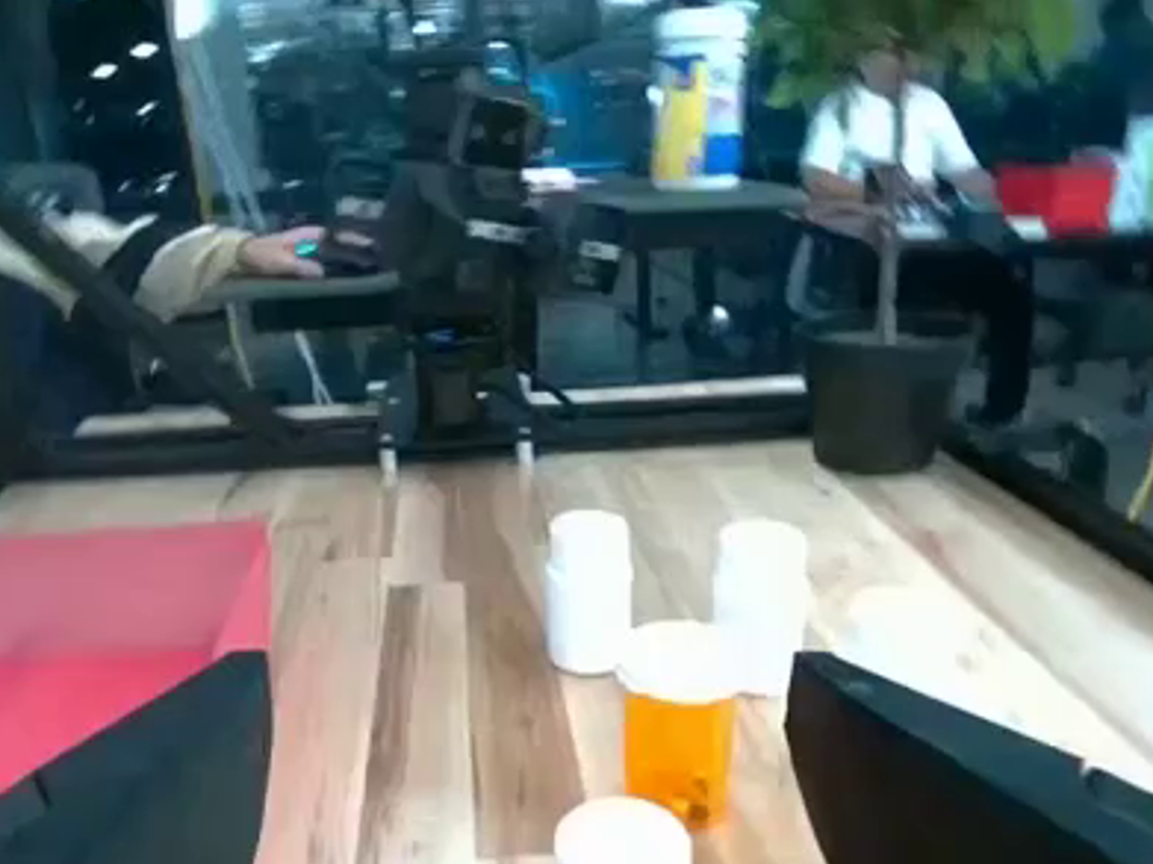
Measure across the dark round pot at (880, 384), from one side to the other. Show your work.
Physical size ≈ 9.0 cm
Opposite edges: (889, 346), (889, 473)
Size in pixels = 473 - 346 = 127 px
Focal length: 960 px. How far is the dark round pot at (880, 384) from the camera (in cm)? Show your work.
Distance from the camera = focal length * physical size / size in pixels = 960 * 9.0 / 127 = 68.0 cm
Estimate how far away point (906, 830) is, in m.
0.083
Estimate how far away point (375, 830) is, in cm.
36.5
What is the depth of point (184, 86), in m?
2.912
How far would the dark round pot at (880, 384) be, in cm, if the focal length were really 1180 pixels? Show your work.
Distance from the camera = focal length * physical size / size in pixels = 1180 * 9.0 / 127 = 83.6 cm
